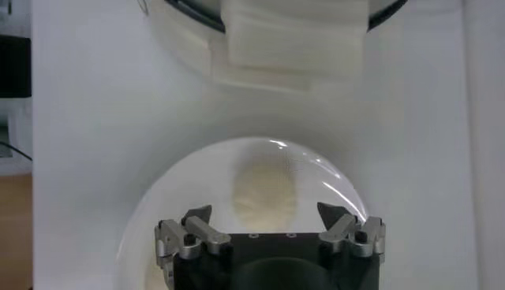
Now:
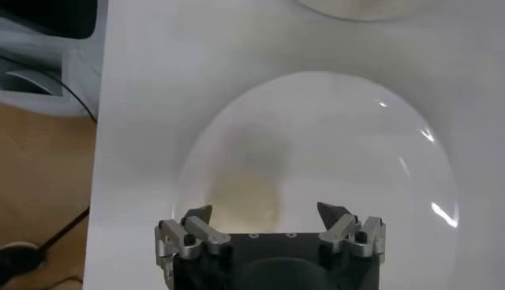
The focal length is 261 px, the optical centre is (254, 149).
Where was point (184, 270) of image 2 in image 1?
on the gripper
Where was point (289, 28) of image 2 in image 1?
[207, 99]
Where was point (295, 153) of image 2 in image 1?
[225, 211]
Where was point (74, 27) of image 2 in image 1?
[17, 87]
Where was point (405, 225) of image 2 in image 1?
hidden
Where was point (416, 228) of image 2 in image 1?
hidden
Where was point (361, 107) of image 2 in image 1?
[279, 161]
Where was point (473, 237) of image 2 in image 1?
[395, 257]
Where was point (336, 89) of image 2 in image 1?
[254, 150]
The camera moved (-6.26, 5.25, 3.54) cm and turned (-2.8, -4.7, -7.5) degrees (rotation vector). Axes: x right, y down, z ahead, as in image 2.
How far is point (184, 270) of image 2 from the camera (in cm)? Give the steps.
Match in image 1: it moves with the camera, so can't triangulate
Estimated depth ≈ 13.5 cm
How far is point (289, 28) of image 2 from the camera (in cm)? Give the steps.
Match in image 1: (207, 99)
Lens distortion: small
Without the rotation = (207, 99) rotated by (2.8, 4.7, 7.5) degrees = (236, 82)
Shift in y = 82 - 28 = 54 px
Pixels from centre = 82 - 149 = -67 px
Depth = (focal length * move down - pixels from centre * move ahead) / shift = (261 * 5.25 - (-67) * 3.54) / 54 = (1370.25 - (-237.18)) / 54 = 1607.43 / 54 = 29.8 cm
